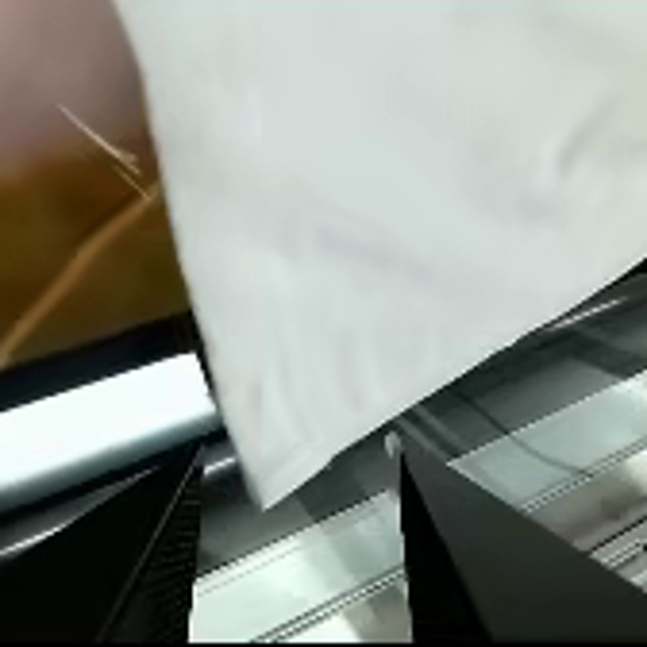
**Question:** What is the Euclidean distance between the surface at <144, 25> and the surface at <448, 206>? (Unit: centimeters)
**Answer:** roughly 9.8 centimeters

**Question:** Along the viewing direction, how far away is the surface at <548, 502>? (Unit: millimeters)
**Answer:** I'd estimate 359 millimeters.

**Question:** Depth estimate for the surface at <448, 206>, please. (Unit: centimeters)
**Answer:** 24.1 centimeters or so.

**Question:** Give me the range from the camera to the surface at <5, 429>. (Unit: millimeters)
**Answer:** Approximately 211 millimeters.

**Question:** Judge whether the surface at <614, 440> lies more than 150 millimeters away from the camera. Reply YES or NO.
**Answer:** YES

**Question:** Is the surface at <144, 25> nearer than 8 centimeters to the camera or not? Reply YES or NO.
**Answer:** NO

